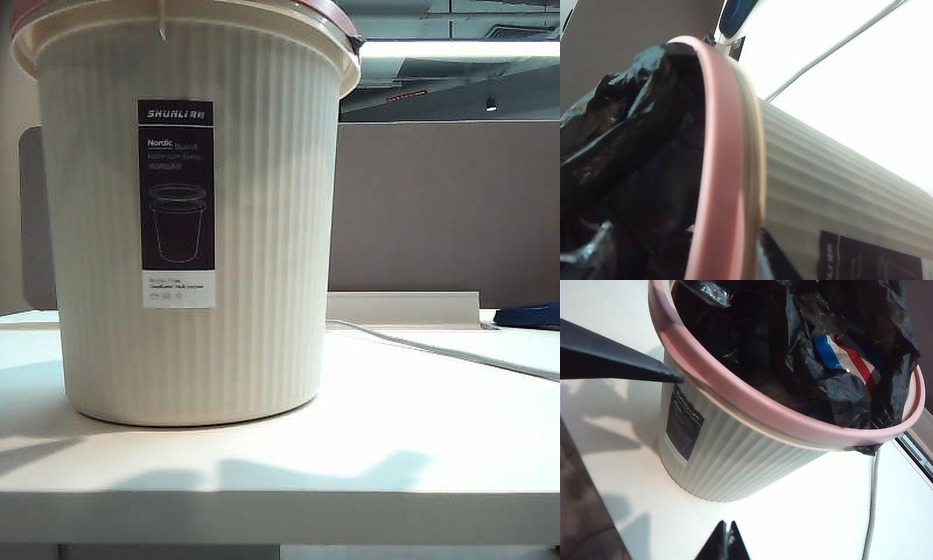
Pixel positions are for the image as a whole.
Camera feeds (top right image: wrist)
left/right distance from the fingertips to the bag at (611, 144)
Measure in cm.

3.2 centimetres to the left.

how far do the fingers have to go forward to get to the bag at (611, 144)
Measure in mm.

39 millimetres.

